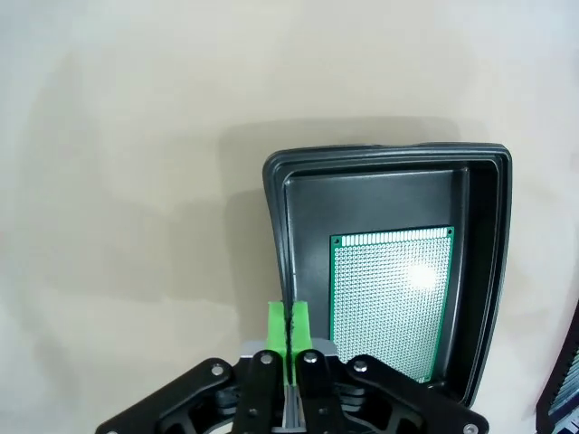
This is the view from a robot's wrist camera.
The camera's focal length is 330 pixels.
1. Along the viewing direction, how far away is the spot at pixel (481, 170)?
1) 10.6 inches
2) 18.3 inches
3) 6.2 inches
3
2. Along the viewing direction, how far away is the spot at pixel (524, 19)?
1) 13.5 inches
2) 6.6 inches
2
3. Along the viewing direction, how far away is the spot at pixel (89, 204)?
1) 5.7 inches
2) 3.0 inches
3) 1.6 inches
1
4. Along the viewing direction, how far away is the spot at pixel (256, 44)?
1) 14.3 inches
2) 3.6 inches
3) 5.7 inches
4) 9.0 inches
3
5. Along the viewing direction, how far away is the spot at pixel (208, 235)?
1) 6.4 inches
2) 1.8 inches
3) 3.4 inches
1
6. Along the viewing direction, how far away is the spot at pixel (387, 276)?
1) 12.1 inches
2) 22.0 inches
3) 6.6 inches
3
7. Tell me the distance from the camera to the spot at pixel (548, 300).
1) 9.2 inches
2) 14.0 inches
1
